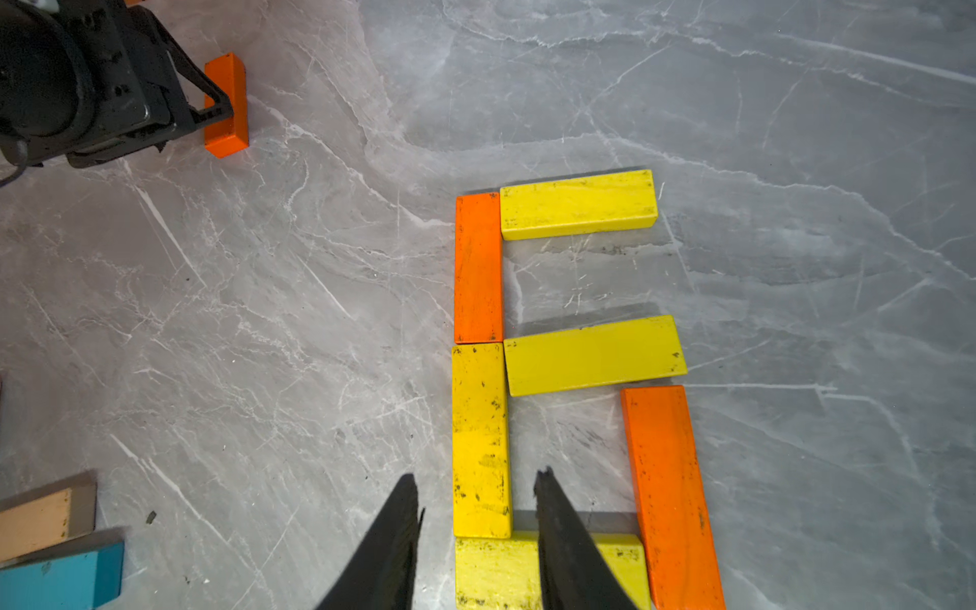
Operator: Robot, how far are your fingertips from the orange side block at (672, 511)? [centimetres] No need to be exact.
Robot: 12 cm.
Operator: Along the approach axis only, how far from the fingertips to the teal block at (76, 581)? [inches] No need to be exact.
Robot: 2 in.
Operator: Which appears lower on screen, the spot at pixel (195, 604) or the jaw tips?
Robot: The spot at pixel (195, 604).
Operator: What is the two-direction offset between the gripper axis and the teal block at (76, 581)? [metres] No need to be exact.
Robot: Left 0.24 m; down 0.15 m.
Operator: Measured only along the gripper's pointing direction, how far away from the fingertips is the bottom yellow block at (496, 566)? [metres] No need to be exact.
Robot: 0.03 m.
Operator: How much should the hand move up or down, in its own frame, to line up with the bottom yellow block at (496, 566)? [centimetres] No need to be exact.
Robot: Down 10 cm.
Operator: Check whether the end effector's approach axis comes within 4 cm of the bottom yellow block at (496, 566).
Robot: No.
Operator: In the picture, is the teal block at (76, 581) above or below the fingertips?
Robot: Below.
